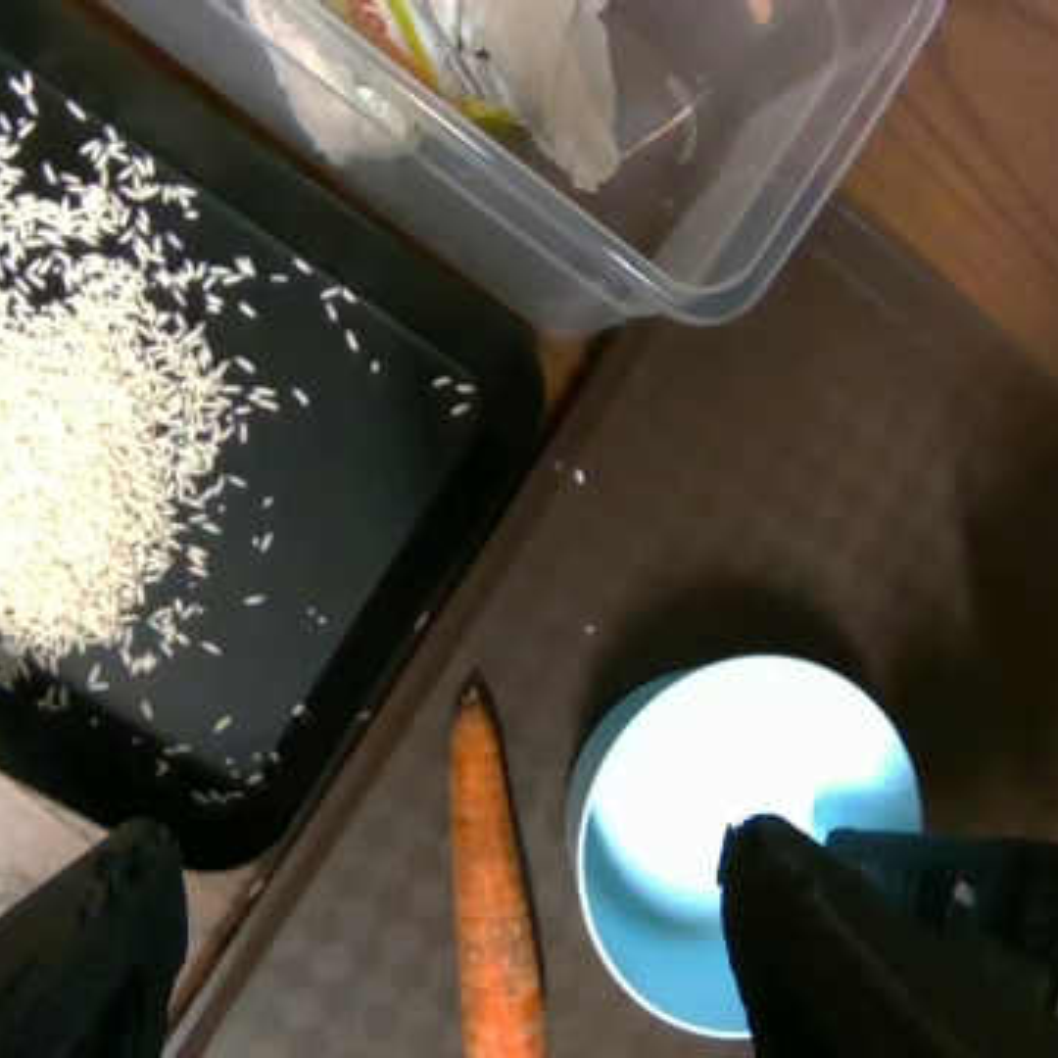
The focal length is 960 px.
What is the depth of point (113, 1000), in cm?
7.8
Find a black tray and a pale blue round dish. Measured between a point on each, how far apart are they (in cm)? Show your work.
Black tray: at (389, 474), depth ≈ 32.2 cm
Pale blue round dish: at (747, 736), depth ≈ 33.5 cm
Difference across the image ≈ 15.5 cm
Depth difference = 33.5 - 32.2 = 1.3 cm
Total distance = √(difference across the image² + depth difference²) = √(15.5² + 1.3²) = 15.6 cm
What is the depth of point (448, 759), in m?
0.326
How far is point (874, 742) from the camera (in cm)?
32.4
